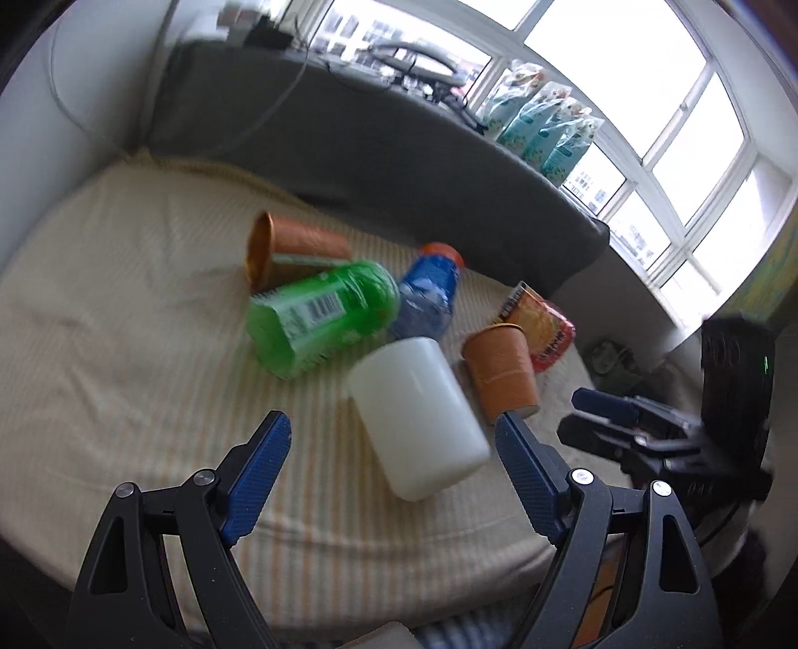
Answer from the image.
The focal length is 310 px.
If the arm slides the white cup at [422, 427] to the left in the image, does that move it away from or toward the green bottle at [298, 323]? Toward
With image x growing to the right, if the target is the white cup at [422, 427] and the gripper is at the green bottle at [298, 323], is the error (target x minus gripper x) positive or negative? Positive
Would the white cup at [422, 427] need a longer hook than the blue bottle at [428, 287] to pull it in to the camera? No
Moving the green bottle at [298, 323] and the orange paper cup at [497, 352] only sideways so that one eclipses the other as seen from the camera, which gets eclipsed, the green bottle at [298, 323] or the orange paper cup at [497, 352]? The orange paper cup
